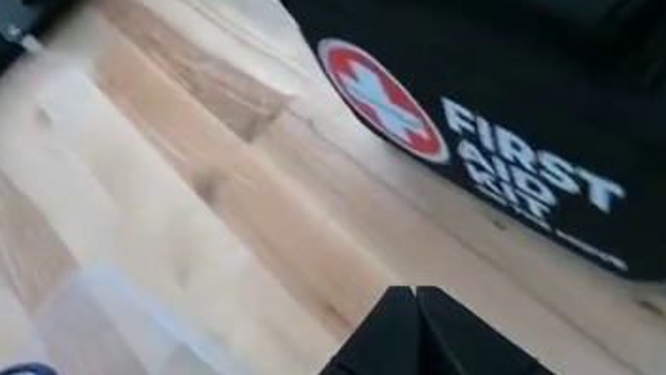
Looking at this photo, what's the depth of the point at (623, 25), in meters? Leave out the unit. 0.145
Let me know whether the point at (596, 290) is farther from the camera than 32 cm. no
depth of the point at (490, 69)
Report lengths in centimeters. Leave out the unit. 17.6
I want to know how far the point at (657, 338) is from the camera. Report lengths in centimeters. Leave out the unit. 23.5
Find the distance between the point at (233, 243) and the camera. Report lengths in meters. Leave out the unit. 0.352
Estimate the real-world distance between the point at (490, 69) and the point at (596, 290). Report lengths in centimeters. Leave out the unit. 12.8
